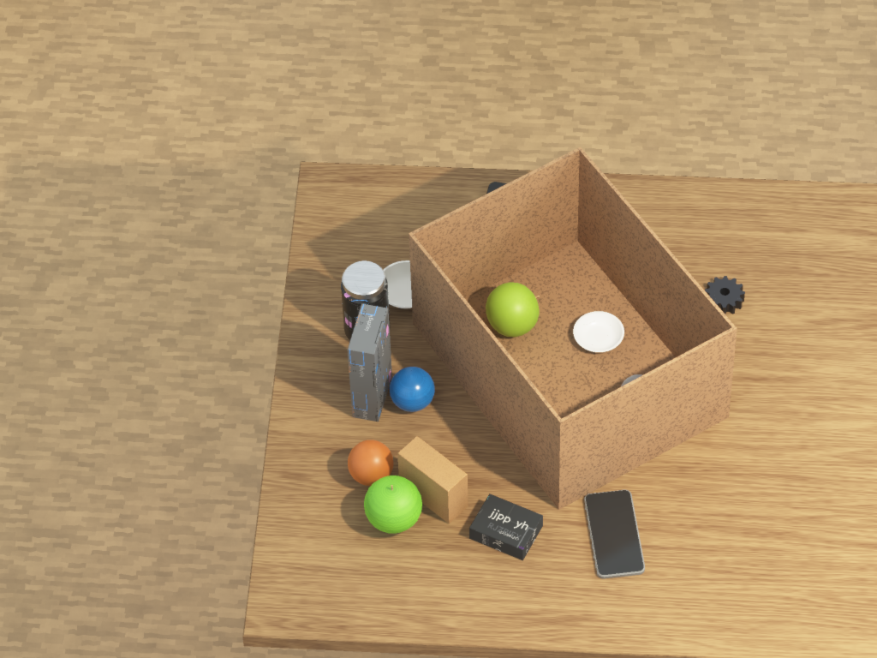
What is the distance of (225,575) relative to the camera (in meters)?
5.427

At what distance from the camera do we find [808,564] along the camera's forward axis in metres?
4.461

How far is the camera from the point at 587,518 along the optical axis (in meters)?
4.506

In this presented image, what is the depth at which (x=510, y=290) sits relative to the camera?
4659 millimetres

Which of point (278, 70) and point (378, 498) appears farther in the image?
point (278, 70)

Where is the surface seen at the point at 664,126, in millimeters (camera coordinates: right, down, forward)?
(433, -389, 6012)

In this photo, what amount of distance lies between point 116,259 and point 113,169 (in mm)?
219

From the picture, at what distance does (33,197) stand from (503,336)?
5.011 ft

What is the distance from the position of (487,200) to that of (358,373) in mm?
323

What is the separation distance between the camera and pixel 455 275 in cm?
469.2

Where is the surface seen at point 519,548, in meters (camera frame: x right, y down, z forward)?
(0.115, 0.312, 4.452)

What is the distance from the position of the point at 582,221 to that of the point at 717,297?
0.771 ft

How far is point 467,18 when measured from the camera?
20.306ft

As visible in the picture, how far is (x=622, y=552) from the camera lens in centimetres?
447.0

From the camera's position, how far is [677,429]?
4553 millimetres

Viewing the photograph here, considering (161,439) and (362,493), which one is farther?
(161,439)

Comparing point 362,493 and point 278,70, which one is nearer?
point 362,493
